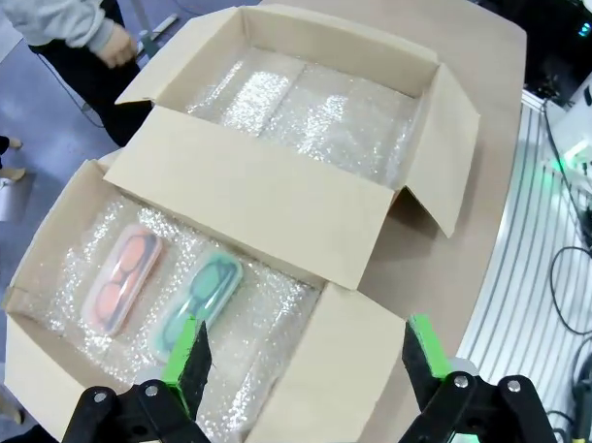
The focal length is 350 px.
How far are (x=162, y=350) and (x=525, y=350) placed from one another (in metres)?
0.638

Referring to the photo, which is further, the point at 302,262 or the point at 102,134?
the point at 102,134

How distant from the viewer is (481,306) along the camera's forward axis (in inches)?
22.99

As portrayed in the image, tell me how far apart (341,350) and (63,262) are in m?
0.439

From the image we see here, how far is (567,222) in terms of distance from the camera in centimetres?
64.1

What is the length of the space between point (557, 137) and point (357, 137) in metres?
0.592

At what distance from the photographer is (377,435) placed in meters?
0.389

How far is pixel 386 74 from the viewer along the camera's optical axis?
0.556 metres

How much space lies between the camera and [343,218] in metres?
0.404

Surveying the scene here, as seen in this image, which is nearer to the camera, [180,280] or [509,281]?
[180,280]

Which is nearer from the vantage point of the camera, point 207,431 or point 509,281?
point 207,431

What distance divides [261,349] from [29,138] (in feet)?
6.993

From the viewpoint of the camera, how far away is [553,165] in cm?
68.7

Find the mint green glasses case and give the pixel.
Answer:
(198,298)

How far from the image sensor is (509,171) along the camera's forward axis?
52.5 cm

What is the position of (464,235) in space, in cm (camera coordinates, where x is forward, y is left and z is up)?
(48.7, -25.2, -1.9)

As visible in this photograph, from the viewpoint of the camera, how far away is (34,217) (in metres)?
1.483

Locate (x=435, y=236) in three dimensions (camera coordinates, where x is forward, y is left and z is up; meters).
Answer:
(0.487, -0.203, -0.021)
